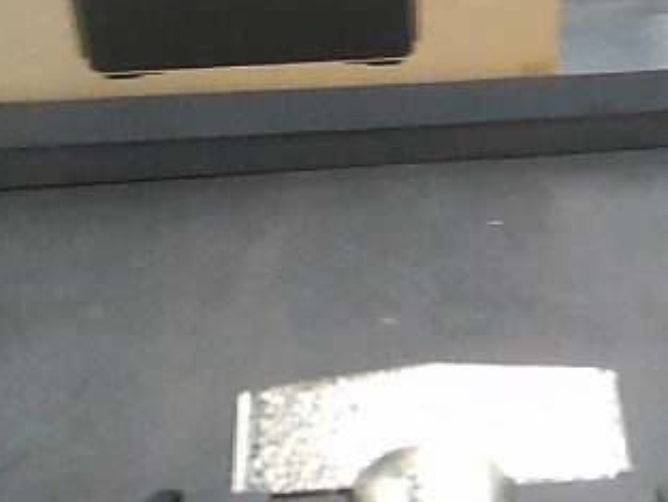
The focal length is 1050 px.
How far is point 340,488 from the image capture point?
6.69 inches

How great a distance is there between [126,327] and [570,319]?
0.298 metres

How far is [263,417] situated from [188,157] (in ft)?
2.166

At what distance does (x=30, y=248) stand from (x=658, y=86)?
0.487m

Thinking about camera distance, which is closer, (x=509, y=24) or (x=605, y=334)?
(x=605, y=334)

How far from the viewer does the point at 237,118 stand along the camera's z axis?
811mm

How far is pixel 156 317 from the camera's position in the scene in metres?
0.728

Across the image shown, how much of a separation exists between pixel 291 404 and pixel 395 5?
0.619m

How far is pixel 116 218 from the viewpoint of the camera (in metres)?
0.807

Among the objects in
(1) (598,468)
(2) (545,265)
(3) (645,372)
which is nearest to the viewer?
(1) (598,468)

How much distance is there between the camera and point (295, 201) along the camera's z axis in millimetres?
808

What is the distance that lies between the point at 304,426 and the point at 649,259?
61.2 cm

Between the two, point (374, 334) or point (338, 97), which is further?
point (338, 97)

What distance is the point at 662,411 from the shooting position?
0.642 meters

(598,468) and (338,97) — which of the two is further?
(338,97)

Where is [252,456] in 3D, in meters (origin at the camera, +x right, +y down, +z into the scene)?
(-0.014, 0.036, 0.188)

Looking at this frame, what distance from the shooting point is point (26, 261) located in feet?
2.557

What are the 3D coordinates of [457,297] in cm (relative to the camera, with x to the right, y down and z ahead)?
(8.5, 3.3, 72.5)

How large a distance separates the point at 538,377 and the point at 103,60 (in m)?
0.657

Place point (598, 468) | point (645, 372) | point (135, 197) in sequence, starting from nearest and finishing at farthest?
point (598, 468) < point (645, 372) < point (135, 197)

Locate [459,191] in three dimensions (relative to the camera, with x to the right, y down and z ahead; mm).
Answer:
(97, -46, 809)

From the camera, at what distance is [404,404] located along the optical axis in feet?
0.532

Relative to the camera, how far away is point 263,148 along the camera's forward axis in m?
0.829
